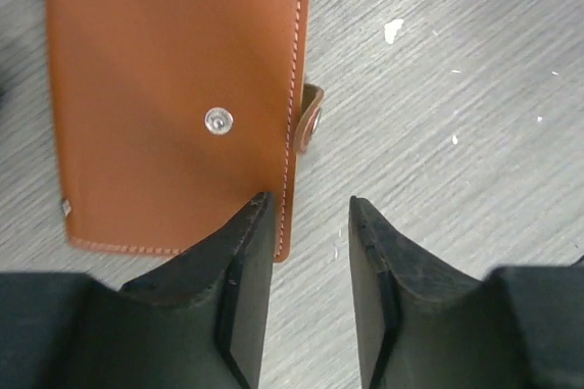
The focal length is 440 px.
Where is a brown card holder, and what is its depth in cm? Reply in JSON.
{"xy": [186, 103], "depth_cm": 14.6}
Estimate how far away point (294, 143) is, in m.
0.159
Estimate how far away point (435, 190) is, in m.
0.216
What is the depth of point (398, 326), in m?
0.063
